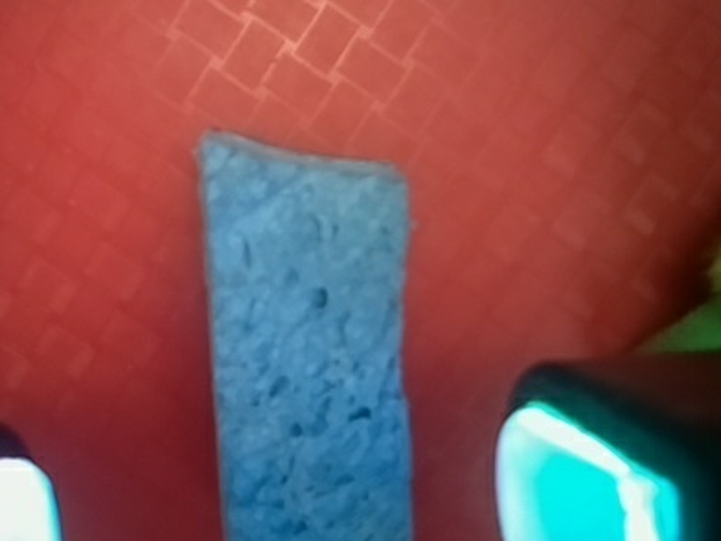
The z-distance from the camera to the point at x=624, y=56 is 10 cm.
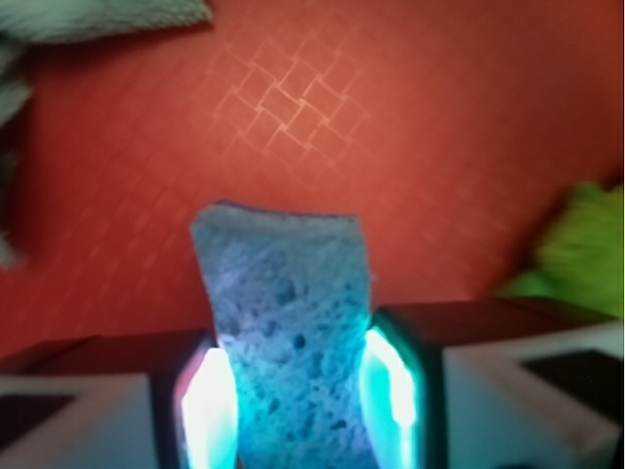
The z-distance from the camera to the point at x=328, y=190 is 9 cm.
